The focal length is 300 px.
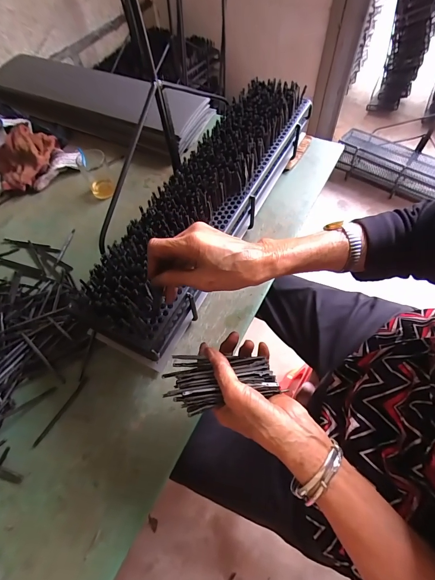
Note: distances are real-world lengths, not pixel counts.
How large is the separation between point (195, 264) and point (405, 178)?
140.4cm

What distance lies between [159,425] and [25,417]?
0.192m

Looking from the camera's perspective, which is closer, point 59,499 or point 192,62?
point 59,499

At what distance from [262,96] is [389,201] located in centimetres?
113.2

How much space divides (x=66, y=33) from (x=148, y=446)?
4.819 ft

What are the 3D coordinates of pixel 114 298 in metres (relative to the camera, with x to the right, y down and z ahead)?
(-0.130, 0.011, 0.380)

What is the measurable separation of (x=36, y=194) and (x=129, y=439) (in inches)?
22.17

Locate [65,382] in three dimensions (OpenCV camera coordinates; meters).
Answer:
(-0.226, 0.138, 0.451)

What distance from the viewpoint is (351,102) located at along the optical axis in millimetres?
2155

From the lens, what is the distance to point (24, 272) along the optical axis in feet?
1.833

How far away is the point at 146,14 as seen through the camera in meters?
1.337

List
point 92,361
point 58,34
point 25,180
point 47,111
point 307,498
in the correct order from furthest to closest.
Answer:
1. point 58,34
2. point 47,111
3. point 25,180
4. point 92,361
5. point 307,498

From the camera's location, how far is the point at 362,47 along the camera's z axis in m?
2.063

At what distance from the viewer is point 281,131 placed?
1.891 ft

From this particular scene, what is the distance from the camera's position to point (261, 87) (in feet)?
1.993

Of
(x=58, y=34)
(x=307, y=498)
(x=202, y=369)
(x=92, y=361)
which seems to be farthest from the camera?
(x=58, y=34)

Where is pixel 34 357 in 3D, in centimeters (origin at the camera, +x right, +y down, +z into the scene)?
(-27.8, 10.3, 46.0)

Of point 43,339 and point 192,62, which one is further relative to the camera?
point 192,62

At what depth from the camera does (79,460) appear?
0.400 metres

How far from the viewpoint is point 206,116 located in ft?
2.439

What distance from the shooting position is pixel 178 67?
110.8 centimetres

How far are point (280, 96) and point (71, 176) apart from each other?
0.472 metres

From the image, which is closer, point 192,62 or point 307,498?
point 307,498
